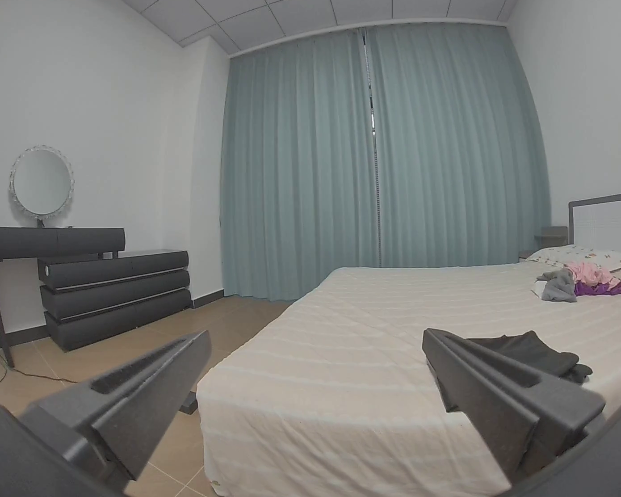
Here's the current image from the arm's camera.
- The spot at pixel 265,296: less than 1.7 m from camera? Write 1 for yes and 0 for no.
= 0
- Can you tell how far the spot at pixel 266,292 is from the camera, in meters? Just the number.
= 2.37
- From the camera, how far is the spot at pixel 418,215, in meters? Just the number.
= 1.87
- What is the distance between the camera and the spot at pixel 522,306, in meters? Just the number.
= 0.65
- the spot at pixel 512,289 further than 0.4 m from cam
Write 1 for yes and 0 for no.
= 1
